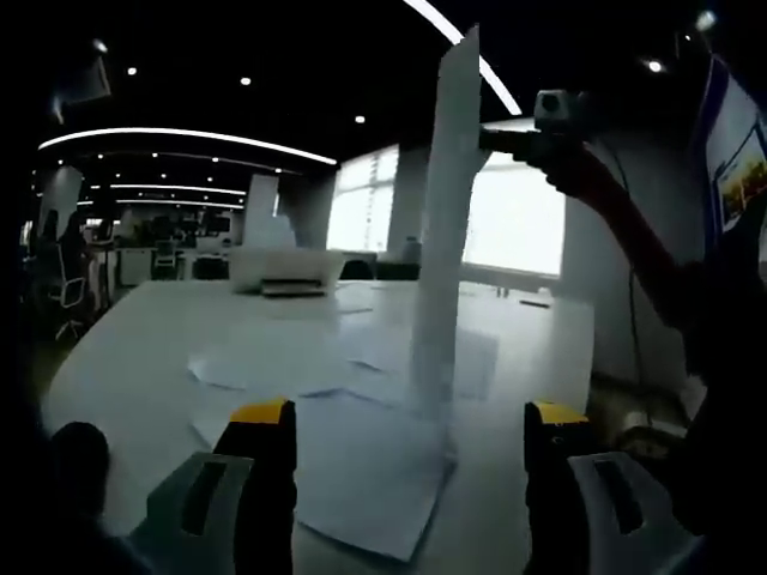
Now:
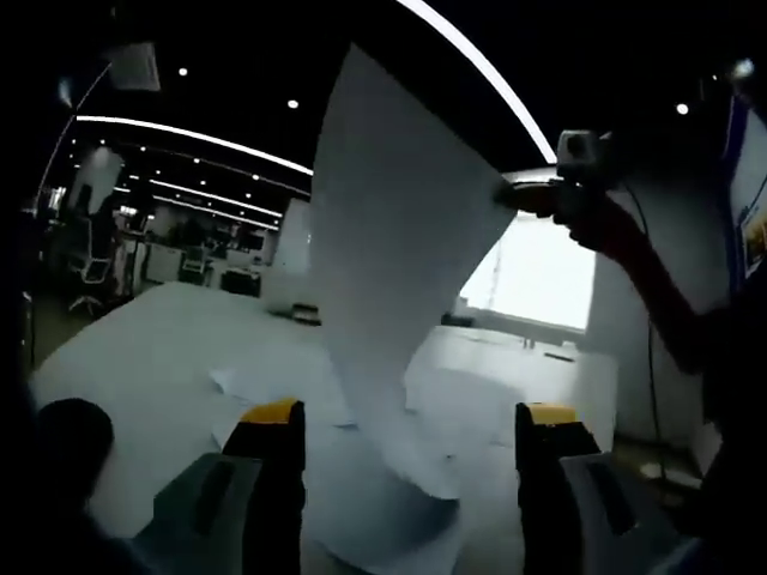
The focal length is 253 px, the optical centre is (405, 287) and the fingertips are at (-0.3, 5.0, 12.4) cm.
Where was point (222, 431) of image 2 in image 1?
[204, 425]
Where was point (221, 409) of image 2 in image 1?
[199, 398]
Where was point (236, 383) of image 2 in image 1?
[212, 370]
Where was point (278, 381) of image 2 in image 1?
[254, 363]
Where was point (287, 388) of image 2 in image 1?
[263, 369]
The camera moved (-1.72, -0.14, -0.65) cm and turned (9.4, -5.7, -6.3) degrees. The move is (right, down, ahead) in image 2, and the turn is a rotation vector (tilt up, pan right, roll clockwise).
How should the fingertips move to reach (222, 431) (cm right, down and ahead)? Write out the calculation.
In image 1: (204, 425)
Lens distortion: too large to triangulate
Estimated depth: about 15.1 cm
Right of the camera: about -16.2 cm
Down from the camera: about 12.7 cm
Offset = (right, down, depth) - fingertips = (-16.2, 12.7, 15.1) - (-0.3, 5.0, 12.4) = (-15.9, 7.7, 2.7) cm
Between the fingers? no
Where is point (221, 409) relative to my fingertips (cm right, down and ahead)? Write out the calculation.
In image 1: (199, 398)
Lens distortion: too large to triangulate
Estimated depth: about 18.2 cm
Right of the camera: about -18.6 cm
Down from the camera: about 12.3 cm
Offset = (right, down, depth) - fingertips = (-18.6, 12.3, 18.2) - (-0.3, 5.0, 12.4) = (-18.3, 7.3, 5.8) cm
Between the fingers? no
